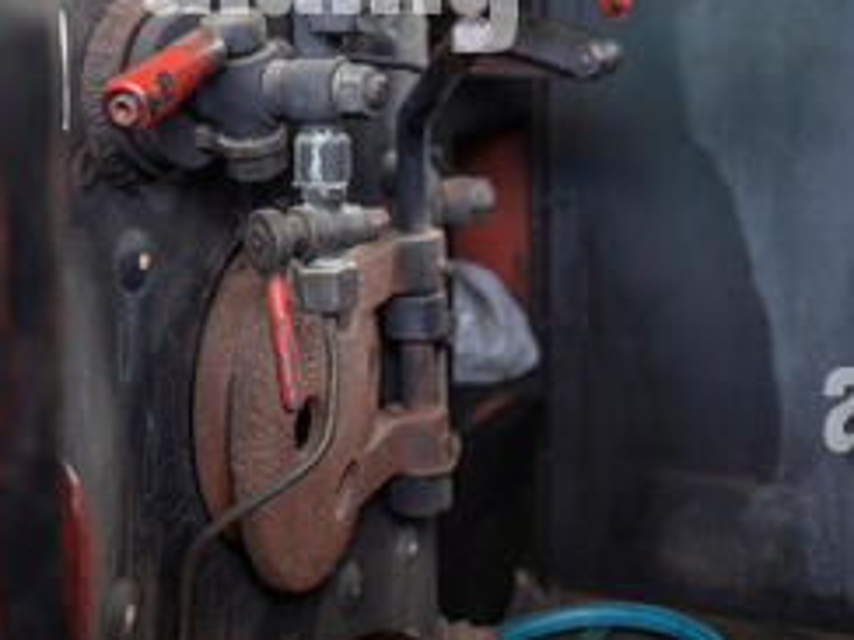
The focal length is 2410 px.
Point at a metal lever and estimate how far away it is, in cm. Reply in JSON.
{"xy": [162, 82], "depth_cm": 227.4}
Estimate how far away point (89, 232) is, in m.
2.378
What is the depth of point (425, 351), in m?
2.936
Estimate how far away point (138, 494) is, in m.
2.466
